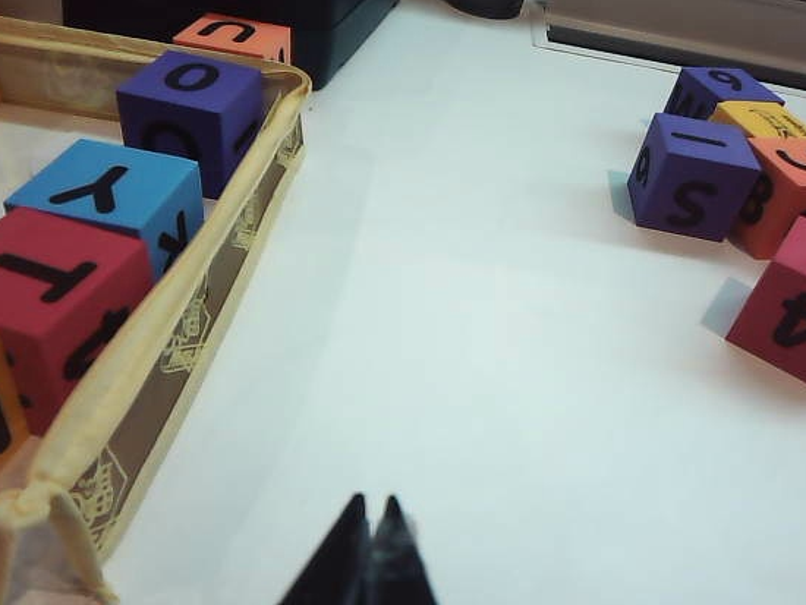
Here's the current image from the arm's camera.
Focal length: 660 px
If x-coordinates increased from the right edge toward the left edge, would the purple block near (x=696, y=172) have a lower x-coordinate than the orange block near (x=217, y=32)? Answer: yes
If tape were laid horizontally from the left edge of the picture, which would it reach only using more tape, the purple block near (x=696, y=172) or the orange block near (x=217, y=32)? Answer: the purple block
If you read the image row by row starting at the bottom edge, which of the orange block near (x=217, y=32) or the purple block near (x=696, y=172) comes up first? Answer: the purple block
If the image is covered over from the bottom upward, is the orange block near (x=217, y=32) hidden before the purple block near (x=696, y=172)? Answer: no
